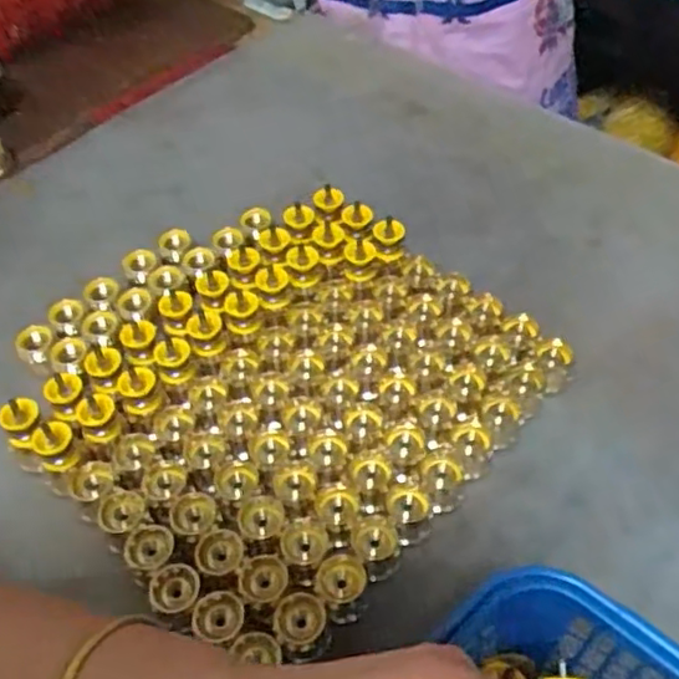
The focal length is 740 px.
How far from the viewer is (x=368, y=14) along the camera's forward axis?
86.6 cm

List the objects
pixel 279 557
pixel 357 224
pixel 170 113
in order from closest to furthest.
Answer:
pixel 279 557
pixel 357 224
pixel 170 113

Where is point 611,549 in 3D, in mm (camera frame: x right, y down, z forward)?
(169, 130, 458)

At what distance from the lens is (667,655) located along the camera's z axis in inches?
12.51

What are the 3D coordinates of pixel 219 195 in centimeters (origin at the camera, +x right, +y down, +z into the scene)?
(-12.3, -14.7, 75.5)

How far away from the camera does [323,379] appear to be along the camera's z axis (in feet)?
1.720

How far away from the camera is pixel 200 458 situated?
1.596 ft

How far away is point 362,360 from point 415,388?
0.148 ft

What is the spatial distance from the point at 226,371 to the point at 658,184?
17.26 inches

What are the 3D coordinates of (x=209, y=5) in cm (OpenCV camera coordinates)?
(-16.1, -41.5, 91.4)

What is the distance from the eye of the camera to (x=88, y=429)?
0.489 m

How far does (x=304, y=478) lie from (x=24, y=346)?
23.7 centimetres

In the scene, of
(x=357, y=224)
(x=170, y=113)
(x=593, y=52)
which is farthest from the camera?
(x=593, y=52)

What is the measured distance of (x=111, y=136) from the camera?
740mm

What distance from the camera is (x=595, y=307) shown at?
59.8 cm

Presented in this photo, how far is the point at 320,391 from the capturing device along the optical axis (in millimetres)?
519

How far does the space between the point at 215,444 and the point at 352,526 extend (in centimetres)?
10.9

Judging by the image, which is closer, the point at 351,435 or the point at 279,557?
the point at 279,557

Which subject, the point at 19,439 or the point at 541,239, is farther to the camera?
the point at 541,239

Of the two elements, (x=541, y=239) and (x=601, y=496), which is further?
(x=541, y=239)

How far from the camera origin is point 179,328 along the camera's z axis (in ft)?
1.769

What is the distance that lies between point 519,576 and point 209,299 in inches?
12.18

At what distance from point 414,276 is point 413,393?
0.108 metres
